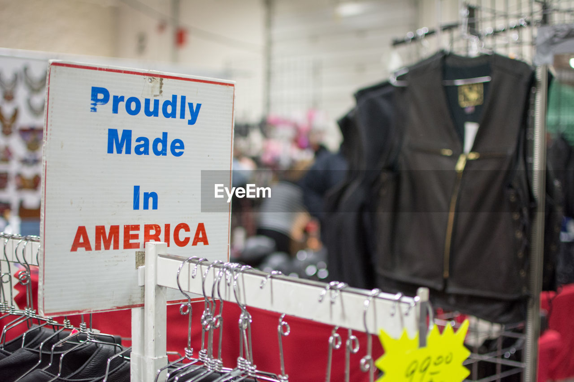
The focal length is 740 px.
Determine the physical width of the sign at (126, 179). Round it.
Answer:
0.3 meters
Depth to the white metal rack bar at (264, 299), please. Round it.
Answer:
1.2 meters
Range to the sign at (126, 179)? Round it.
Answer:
1.3 meters
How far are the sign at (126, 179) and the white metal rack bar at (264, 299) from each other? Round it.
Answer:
0.3 meters
